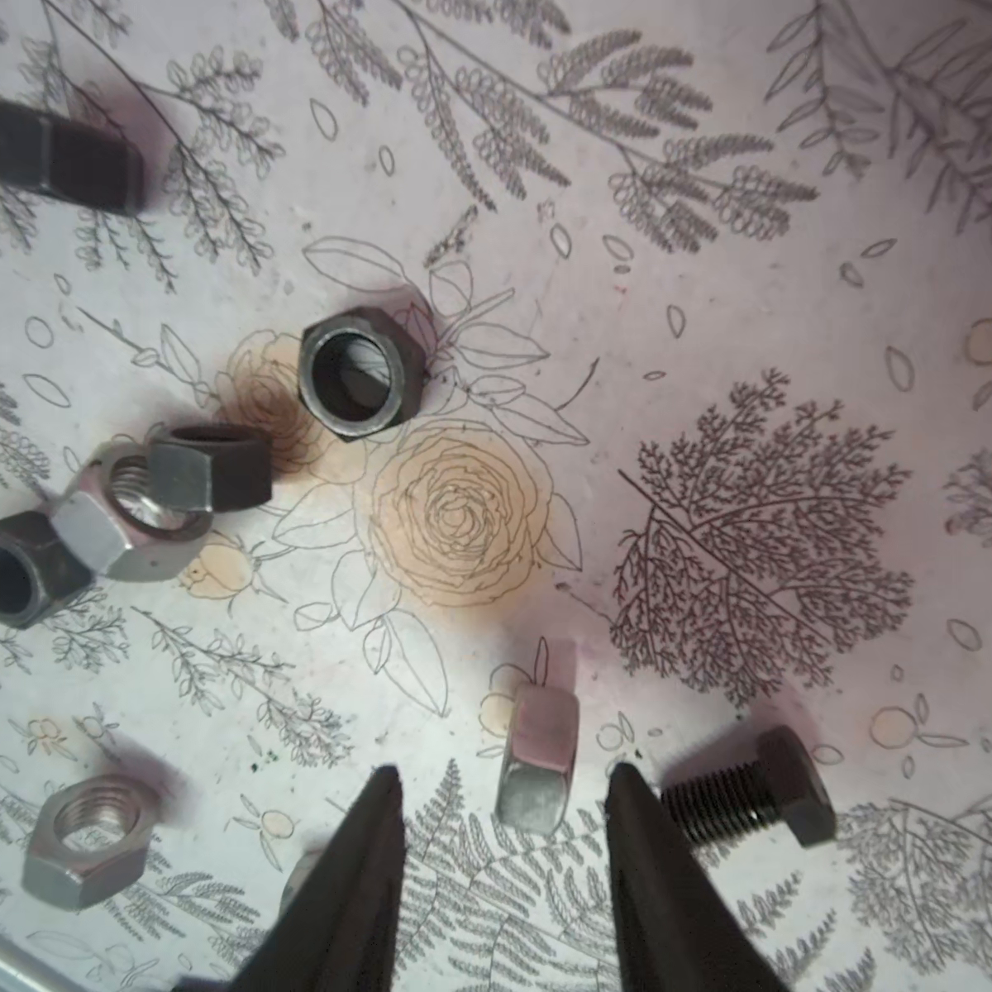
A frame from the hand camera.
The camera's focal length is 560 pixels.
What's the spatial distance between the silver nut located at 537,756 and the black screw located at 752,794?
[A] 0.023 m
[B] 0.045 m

B

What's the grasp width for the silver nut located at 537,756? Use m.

0.013 m

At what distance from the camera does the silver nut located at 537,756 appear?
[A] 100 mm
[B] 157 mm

A

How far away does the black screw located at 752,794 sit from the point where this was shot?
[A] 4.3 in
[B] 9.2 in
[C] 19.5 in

A

